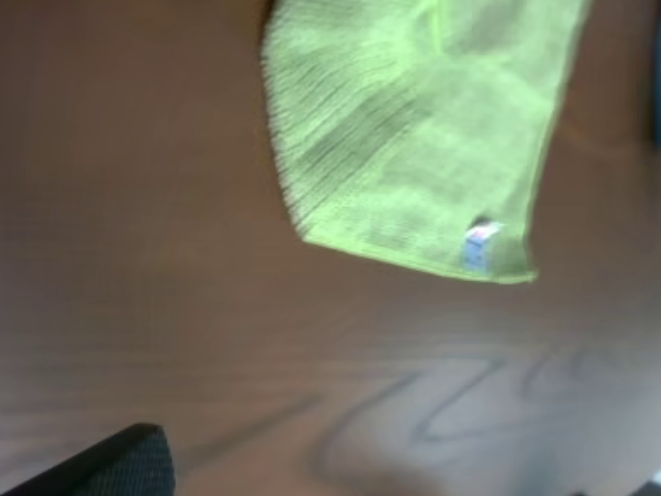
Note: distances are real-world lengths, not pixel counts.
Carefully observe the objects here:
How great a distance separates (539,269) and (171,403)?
0.309 m

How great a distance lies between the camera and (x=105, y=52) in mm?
212

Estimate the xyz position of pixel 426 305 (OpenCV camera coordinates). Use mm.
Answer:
(63, 38, 362)

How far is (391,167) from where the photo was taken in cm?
30.9

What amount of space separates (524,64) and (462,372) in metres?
0.225

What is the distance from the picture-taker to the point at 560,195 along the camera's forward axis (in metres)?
0.436

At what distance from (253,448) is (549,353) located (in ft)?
1.031

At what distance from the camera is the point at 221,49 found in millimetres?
236

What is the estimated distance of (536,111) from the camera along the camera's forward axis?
1.258 feet

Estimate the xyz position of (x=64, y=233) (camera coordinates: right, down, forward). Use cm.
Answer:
(-9.5, -0.5, 22.0)

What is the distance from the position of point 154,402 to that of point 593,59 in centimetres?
39.0

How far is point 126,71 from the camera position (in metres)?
0.218

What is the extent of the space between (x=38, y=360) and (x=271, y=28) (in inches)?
6.31

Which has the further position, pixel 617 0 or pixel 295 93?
pixel 617 0

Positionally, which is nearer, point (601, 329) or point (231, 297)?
point (231, 297)

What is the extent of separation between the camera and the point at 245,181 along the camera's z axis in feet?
0.849

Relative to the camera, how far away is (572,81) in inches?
16.00

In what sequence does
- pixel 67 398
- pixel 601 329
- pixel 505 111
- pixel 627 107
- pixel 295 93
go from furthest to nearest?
pixel 601 329 → pixel 627 107 → pixel 505 111 → pixel 295 93 → pixel 67 398

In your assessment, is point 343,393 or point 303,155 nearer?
point 303,155

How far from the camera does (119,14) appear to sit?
0.694 feet

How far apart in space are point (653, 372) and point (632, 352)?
12.5 cm

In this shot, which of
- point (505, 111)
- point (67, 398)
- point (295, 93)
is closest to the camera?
point (67, 398)

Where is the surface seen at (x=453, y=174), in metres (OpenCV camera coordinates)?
(0.077, -0.046, 0.344)
